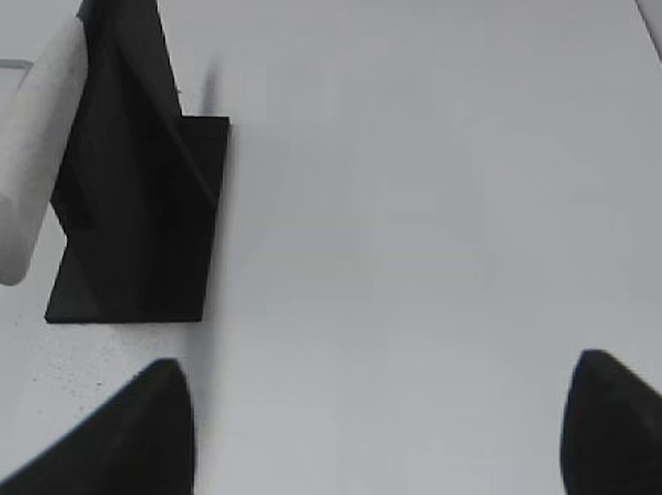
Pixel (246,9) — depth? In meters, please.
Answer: 0.574
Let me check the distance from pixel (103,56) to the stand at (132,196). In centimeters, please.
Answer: 7.0
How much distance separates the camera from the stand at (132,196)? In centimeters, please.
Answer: 37.9
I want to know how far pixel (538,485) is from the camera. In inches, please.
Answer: 13.3
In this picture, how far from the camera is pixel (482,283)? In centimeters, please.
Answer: 41.1
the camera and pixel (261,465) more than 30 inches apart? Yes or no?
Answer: no
